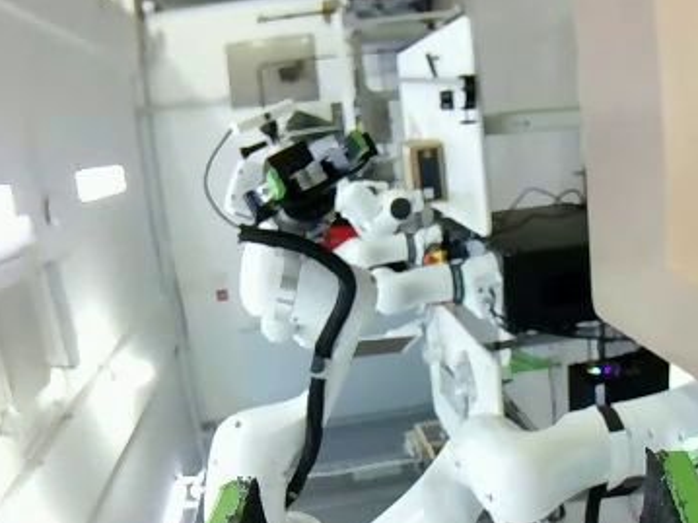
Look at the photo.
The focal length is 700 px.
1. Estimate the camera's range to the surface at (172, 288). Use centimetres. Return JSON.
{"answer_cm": 584.8}
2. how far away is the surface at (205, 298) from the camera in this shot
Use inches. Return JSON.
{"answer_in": 236.7}
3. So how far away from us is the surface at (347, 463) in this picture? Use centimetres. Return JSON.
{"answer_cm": 526.6}
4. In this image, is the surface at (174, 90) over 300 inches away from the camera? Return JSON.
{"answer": false}
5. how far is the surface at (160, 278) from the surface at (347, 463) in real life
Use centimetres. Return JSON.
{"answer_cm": 205.7}
